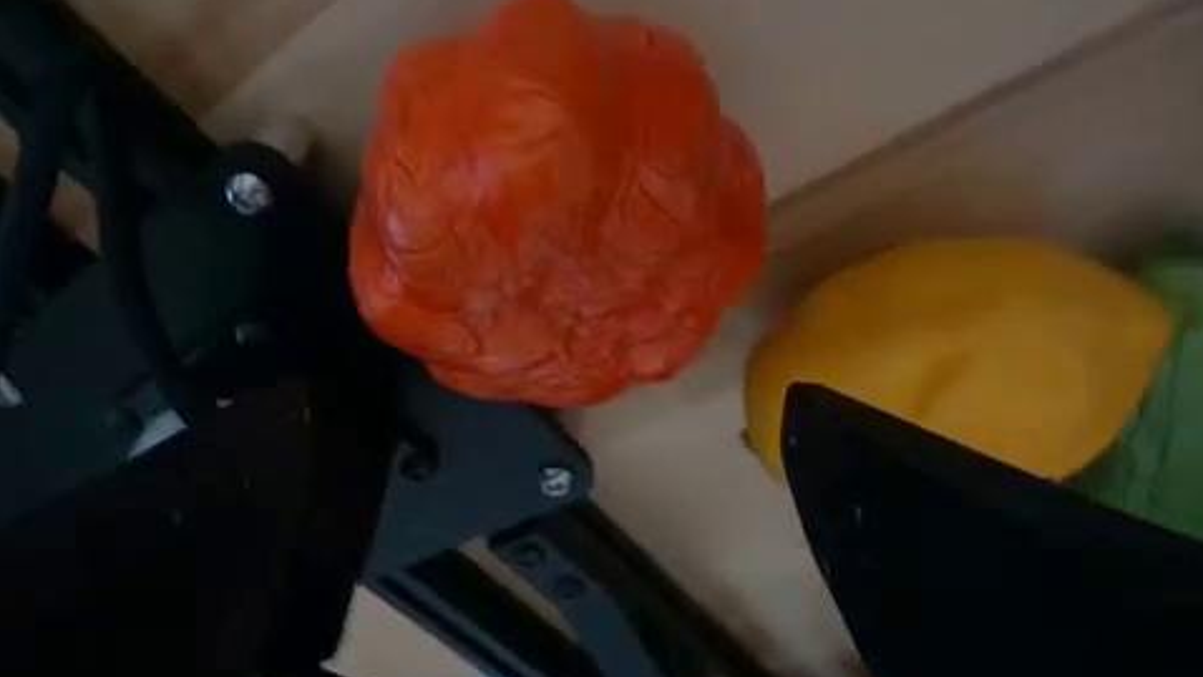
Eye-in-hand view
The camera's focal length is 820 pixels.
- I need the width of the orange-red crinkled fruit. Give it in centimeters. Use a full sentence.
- The orange-red crinkled fruit is roughly 7.1 centimetres across.
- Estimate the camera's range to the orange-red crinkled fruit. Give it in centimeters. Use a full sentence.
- From the lens, the orange-red crinkled fruit is about 12.2 centimetres away.
